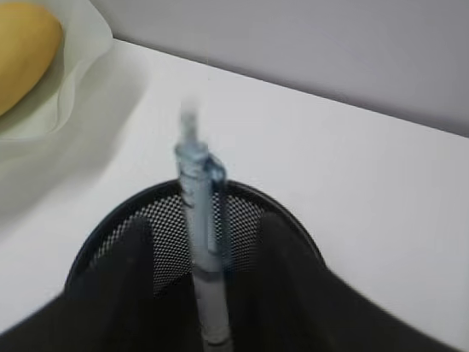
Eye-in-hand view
distance from camera to the upright pen at pixel [208, 261]? Use metres. 0.131
what's the in-plane offset to the upright pen at pixel [208, 261] from the tool tip's line
Use metres. Count right and down as positive. 0.001, 0.010
